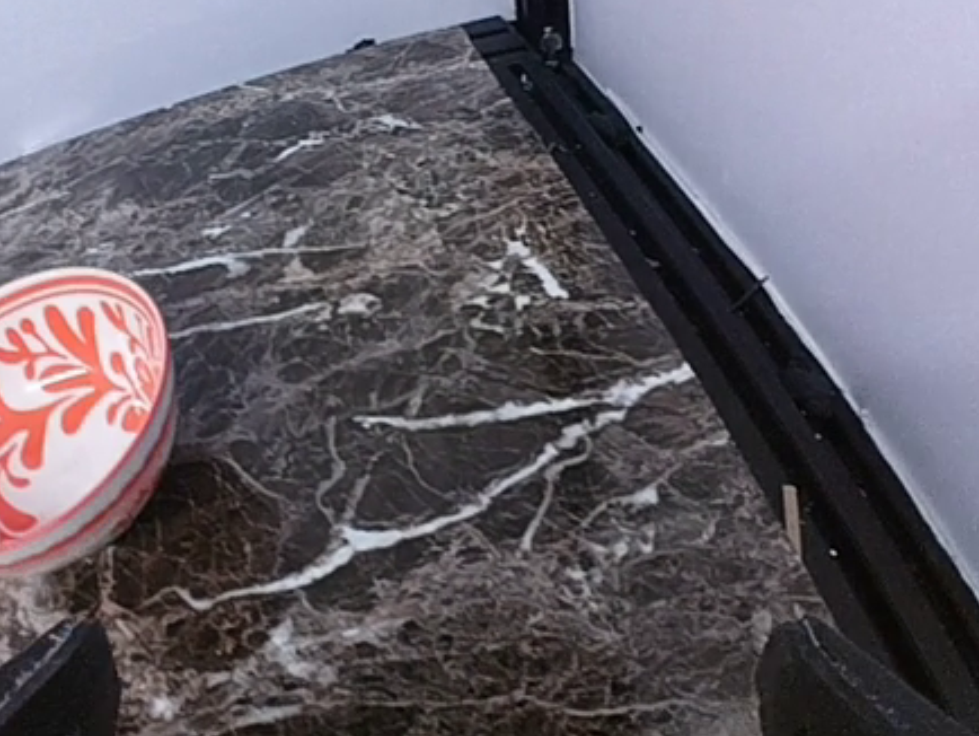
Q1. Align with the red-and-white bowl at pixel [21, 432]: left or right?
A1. left

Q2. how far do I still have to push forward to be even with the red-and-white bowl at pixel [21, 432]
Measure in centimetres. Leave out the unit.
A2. 14.3

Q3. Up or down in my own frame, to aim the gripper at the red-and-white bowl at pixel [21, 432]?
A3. down

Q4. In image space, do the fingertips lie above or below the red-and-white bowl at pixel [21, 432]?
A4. below

